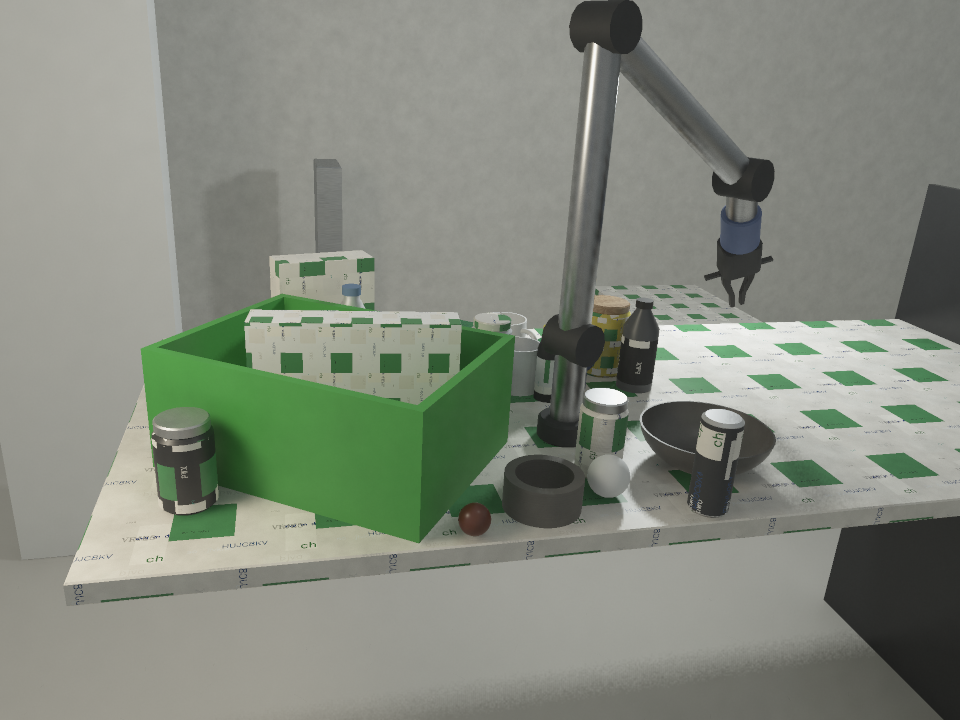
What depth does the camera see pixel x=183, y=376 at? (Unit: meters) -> 0.98
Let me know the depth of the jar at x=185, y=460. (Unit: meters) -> 0.91
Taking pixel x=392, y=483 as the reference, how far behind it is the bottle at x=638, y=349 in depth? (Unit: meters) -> 0.45
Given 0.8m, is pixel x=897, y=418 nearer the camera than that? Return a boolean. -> False
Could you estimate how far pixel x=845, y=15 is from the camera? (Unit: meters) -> 3.78
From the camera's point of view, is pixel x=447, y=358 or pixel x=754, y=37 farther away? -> pixel x=754, y=37
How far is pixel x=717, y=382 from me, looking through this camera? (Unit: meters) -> 1.46
